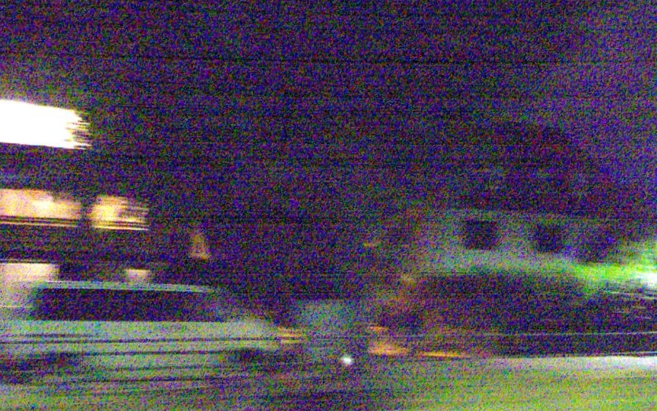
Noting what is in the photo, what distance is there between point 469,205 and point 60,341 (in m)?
23.9

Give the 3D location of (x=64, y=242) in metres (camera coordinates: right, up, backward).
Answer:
(-8.68, -1.32, -28.43)

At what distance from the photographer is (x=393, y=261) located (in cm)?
2223

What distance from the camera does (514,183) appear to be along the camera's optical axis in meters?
36.7

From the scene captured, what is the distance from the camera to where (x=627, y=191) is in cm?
3890

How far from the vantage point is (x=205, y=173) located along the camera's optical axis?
71.8 ft

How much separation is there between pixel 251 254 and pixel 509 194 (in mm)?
17499

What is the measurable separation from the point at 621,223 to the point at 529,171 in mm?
5184

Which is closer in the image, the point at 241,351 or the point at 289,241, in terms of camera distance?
the point at 241,351

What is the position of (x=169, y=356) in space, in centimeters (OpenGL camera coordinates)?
(-265, -249, -1385)

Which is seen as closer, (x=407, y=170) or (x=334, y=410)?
(x=334, y=410)

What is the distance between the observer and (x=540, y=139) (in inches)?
1594

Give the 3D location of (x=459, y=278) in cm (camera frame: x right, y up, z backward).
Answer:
(429, -226, -2513)

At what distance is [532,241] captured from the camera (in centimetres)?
3573

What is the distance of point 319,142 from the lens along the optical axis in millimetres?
15612

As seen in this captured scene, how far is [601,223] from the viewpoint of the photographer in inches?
1331

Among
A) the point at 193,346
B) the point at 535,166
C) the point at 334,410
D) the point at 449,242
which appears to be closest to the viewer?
the point at 334,410

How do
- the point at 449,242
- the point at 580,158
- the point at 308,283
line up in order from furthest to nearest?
the point at 580,158 → the point at 449,242 → the point at 308,283

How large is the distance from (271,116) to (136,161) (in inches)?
297

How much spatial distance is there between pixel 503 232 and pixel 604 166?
9083 mm

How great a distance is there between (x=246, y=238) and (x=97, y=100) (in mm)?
8462

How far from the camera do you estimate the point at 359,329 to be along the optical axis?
49.4 ft

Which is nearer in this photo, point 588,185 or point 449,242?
point 449,242
